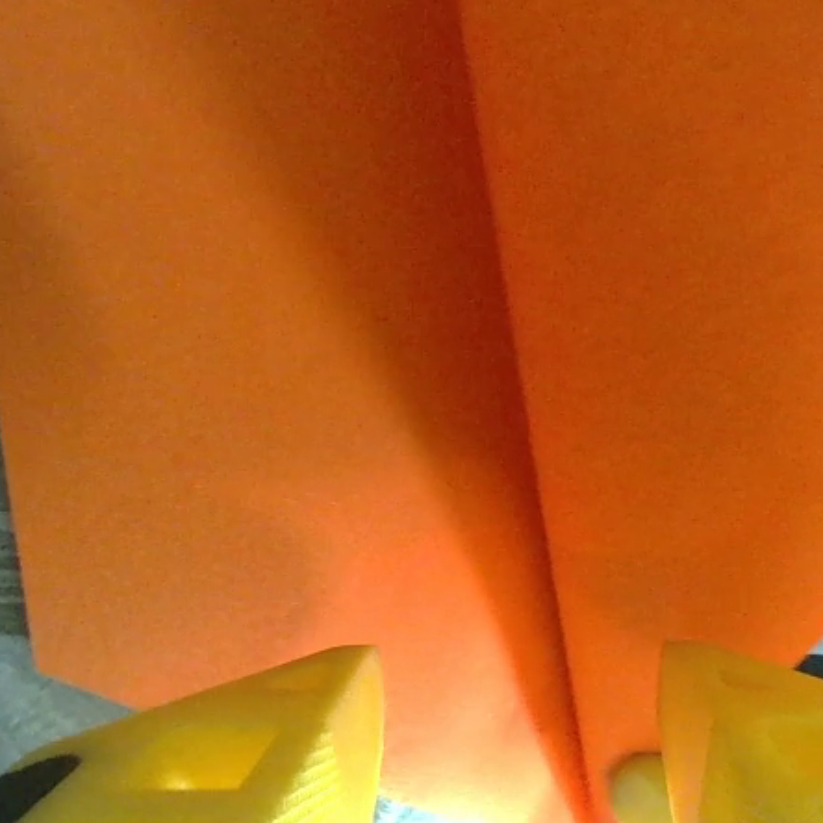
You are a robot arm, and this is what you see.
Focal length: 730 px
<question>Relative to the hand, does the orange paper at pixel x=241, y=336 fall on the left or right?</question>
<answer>Going by the photo, left.</answer>
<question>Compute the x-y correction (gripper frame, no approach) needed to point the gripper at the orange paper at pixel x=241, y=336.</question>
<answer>The gripper should go 3.1 cm left and 4.4 cm up.</answer>
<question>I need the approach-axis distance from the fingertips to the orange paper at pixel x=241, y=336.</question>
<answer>Around 0.8 cm forward.</answer>
